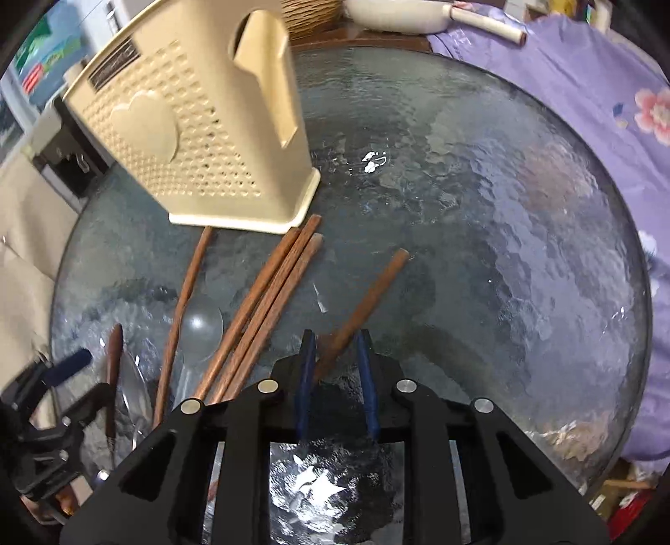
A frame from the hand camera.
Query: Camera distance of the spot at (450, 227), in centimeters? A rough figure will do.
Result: approximately 15 cm
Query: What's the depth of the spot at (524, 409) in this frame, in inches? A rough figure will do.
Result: approximately 4 in
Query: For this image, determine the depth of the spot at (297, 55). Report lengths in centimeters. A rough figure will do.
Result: approximately 38 cm
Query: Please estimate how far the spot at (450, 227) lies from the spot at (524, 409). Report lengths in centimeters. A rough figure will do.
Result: approximately 12 cm
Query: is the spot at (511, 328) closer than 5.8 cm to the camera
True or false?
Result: false
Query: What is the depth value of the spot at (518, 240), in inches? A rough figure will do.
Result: approximately 6 in
